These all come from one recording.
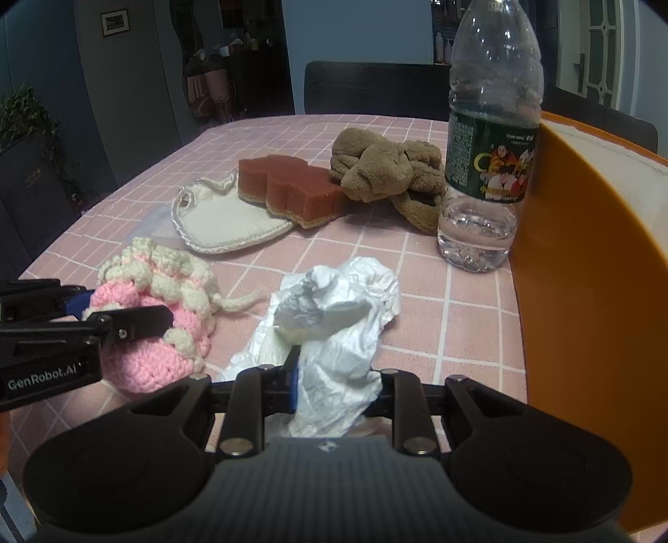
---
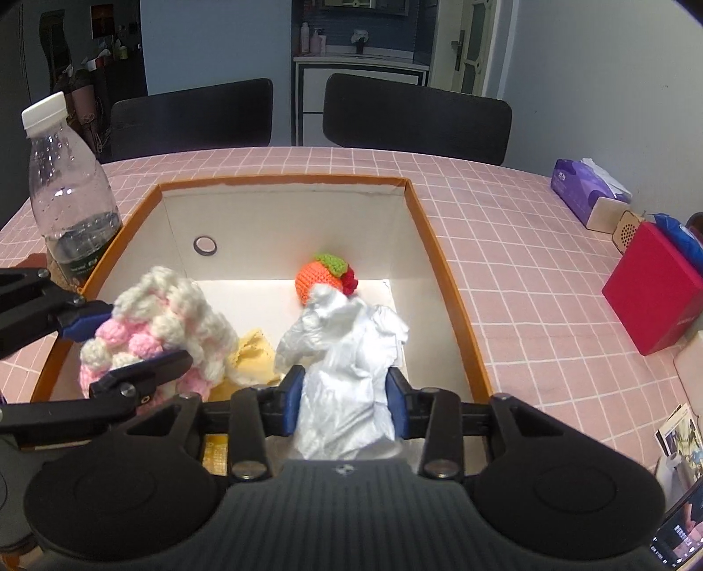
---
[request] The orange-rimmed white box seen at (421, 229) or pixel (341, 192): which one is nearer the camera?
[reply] orange-rimmed white box seen at (421, 229)
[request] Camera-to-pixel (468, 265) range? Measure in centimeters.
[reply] 35
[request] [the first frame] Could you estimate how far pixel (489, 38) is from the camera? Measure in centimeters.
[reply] 12
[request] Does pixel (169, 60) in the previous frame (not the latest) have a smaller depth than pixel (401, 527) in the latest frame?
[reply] No
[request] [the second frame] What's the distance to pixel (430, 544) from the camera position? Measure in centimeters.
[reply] 4
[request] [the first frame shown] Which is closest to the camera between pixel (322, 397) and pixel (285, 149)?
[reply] pixel (322, 397)
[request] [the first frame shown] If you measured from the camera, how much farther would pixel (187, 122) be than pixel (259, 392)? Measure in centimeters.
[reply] 221
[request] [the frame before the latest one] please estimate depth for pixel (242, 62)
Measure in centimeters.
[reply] 228
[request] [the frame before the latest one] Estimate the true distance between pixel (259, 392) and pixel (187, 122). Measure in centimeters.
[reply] 291
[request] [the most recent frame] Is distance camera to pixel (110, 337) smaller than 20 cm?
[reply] Yes
